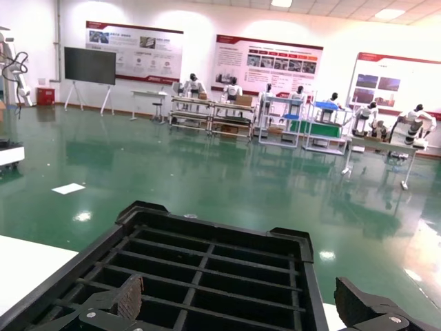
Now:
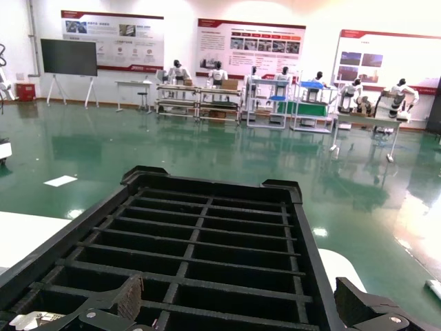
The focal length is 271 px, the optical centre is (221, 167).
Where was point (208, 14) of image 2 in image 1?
[227, 31]
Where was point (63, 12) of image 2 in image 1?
[88, 22]
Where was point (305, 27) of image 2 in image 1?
[322, 48]
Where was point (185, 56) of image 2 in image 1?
[202, 70]
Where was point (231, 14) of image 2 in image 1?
[249, 32]
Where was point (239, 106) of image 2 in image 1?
[252, 122]
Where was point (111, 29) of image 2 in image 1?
[132, 41]
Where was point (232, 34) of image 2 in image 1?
[249, 51]
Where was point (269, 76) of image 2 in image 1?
[283, 94]
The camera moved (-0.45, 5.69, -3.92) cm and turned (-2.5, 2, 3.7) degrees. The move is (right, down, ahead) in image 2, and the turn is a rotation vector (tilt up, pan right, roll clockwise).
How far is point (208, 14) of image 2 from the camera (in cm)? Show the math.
Same point in image 1: (227, 31)
Lens distortion: small
Without the rotation = (227, 31) rotated by (2.5, -2, -3.7) degrees = (208, 16)
Shift in y = 16 - 14 = 2 px, too small to triangulate
Depth: about 577.8 cm
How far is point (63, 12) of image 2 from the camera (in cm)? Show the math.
Same point in image 1: (88, 22)
Lens distortion: small
Without the rotation = (88, 22) rotated by (2.5, -2, -3.7) degrees = (63, 13)
Shift in y = 13 - 12 = 1 px, too small to triangulate
Depth: about 592.7 cm
